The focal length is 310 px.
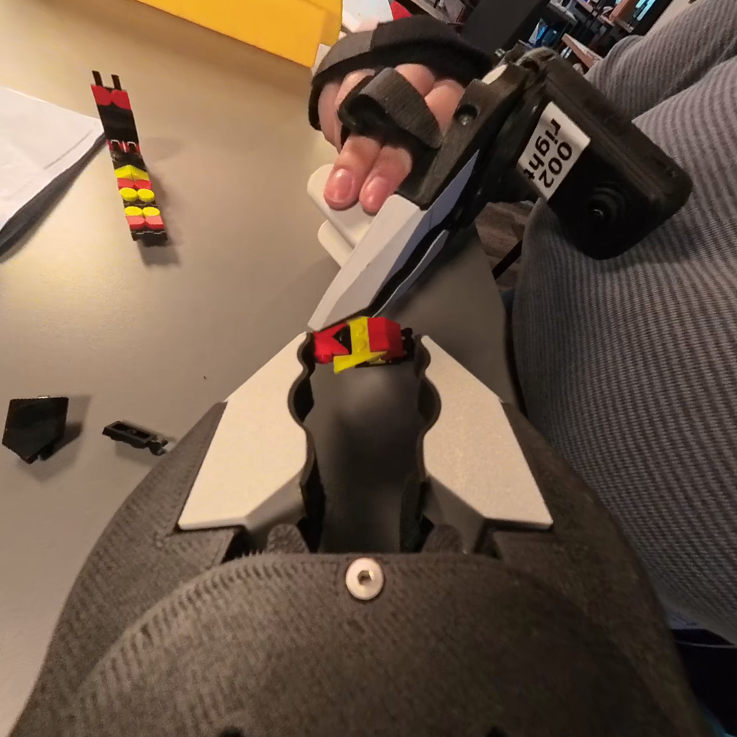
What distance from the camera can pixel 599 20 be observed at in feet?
11.40

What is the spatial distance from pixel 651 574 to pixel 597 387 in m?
0.09

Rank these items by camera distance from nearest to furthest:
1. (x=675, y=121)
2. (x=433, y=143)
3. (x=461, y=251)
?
(x=433, y=143) → (x=675, y=121) → (x=461, y=251)

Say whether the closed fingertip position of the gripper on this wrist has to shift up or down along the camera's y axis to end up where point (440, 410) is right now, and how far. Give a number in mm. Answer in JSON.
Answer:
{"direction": "down", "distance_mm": 28}

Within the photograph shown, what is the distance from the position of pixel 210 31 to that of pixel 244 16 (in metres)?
0.04

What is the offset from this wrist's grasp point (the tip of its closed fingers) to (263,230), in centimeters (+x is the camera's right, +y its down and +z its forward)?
(-7.2, -7.9, 5.9)

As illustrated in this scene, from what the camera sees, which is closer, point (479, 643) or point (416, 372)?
point (479, 643)

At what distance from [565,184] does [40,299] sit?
265 mm

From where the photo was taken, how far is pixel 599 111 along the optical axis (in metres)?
0.15

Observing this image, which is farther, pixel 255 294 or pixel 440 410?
pixel 255 294

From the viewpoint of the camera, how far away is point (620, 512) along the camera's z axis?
14.4 cm

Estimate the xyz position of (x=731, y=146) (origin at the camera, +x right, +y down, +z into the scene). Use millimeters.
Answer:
(166, -101, 141)

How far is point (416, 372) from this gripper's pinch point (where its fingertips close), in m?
0.03

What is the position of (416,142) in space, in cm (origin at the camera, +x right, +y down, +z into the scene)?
(1.9, -8.9, 12.2)

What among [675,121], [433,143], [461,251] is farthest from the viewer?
[461,251]

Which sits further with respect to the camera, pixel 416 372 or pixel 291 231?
pixel 291 231

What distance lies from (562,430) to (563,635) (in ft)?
0.50

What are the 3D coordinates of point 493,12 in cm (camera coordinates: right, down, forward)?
(36.7, -104.1, 90.5)

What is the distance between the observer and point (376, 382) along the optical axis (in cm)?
18.7

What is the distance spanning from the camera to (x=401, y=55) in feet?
0.46

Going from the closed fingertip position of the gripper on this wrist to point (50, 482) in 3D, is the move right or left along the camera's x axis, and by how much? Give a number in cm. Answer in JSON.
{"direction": "left", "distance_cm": 11.6}

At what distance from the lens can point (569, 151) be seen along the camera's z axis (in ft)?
0.52

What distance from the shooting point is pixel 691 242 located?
0.472 feet

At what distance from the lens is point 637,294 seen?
0.15m

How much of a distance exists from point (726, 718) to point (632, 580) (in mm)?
491

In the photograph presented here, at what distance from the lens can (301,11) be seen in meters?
0.31

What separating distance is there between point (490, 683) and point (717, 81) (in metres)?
0.28
